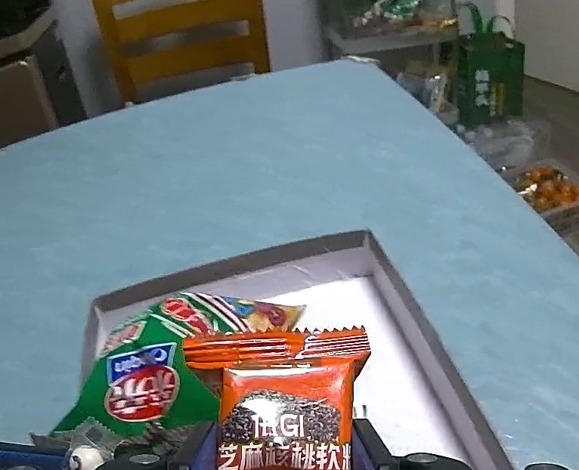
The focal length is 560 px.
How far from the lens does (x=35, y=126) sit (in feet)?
3.810

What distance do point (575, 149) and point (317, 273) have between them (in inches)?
69.61

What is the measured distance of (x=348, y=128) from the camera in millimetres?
570

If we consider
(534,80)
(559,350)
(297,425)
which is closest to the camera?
(297,425)

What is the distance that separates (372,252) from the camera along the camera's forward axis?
35.8 cm

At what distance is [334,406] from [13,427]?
265 mm

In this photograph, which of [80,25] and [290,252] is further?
[80,25]

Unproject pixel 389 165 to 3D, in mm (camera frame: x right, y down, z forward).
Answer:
(90, -64, 496)

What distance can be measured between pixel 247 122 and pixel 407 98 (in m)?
0.184

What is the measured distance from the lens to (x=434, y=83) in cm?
152.9

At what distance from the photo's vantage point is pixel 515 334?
0.331 meters

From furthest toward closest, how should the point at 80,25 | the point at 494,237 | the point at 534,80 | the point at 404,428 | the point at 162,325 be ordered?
1. the point at 534,80
2. the point at 80,25
3. the point at 494,237
4. the point at 404,428
5. the point at 162,325

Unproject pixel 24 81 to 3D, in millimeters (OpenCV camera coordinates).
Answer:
(-576, -351, 1101)

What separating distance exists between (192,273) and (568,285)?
0.851 ft

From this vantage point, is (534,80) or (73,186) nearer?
(73,186)

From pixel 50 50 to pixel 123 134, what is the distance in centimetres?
78.5

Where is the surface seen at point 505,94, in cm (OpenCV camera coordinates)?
(64.0, -43.4, 155.6)

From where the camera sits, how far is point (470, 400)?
0.840 ft

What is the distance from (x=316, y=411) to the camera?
5.33 inches

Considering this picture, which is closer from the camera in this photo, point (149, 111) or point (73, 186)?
point (73, 186)

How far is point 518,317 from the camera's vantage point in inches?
13.43

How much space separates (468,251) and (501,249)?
0.087 feet

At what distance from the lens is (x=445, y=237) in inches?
16.06
